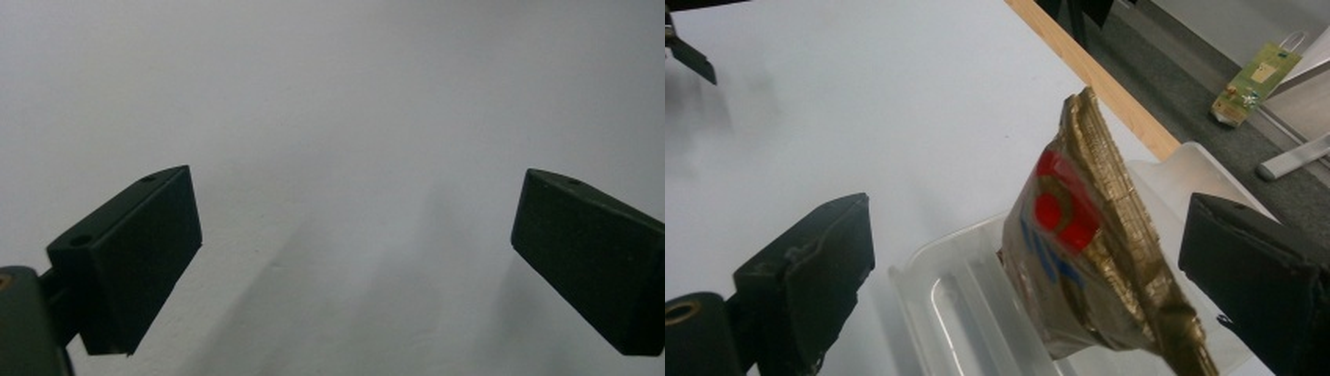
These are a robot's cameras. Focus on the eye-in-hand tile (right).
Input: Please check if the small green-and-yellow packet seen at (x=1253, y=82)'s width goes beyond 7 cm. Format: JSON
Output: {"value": true}
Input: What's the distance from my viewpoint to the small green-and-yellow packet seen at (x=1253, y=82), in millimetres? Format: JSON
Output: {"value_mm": 1285}
